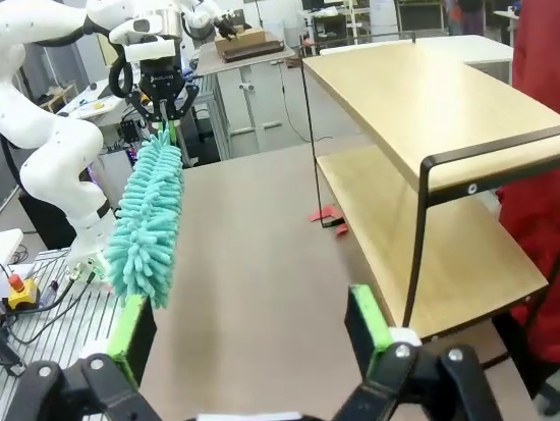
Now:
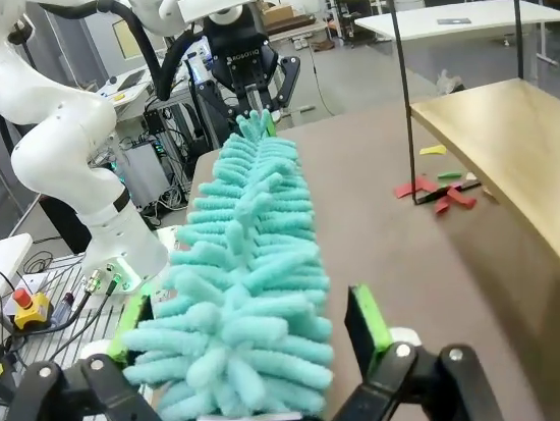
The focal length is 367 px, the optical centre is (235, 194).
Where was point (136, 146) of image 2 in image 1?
[112, 151]
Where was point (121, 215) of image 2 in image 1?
[102, 220]
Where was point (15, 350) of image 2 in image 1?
[8, 325]
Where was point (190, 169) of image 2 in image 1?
hidden
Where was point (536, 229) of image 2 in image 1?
[363, 254]
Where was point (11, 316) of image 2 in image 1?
[4, 298]
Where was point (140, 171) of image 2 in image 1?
[112, 175]
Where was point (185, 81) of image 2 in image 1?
hidden
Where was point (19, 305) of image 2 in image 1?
[13, 288]
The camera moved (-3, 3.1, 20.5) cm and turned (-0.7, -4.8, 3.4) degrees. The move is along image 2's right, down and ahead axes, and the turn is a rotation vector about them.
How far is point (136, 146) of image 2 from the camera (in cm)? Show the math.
Match in image 1: (112, 151)
Lens distortion: too large to triangulate
Estimated depth ≈ 235.9 cm
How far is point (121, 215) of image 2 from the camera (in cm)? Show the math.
Match in image 1: (102, 220)
Lens distortion: too large to triangulate
Estimated depth ≈ 70.8 cm
